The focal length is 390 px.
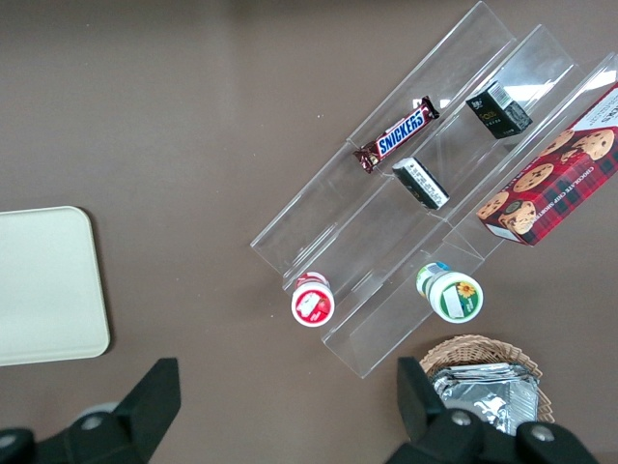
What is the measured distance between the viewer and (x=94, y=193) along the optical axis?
2.007 feet

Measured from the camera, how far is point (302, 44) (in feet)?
1.933

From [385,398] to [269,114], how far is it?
51.2 cm

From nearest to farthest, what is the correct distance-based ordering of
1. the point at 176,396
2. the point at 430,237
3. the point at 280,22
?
the point at 176,396, the point at 430,237, the point at 280,22

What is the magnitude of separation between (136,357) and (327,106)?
20.45 inches

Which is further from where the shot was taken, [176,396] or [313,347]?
[313,347]

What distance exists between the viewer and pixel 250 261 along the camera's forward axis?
2.060 ft

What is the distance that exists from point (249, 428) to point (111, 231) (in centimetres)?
40.3

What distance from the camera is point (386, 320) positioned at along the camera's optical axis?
0.583 metres

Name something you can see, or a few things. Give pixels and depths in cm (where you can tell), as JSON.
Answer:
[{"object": "clear stepped display", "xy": [454, 193]}, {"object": "candy bar", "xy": [397, 140], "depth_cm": 51.5}]

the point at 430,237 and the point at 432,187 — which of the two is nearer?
the point at 432,187

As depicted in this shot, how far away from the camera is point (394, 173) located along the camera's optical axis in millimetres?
485

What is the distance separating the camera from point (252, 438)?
2.173ft

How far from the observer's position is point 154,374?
0.405ft

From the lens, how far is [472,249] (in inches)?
20.17

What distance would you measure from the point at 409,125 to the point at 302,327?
1.180 feet

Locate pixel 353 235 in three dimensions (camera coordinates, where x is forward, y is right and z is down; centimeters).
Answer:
(61.4, 6.2, 1.0)

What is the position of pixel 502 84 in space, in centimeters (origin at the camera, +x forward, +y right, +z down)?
(54.5, 26.5, -20.4)
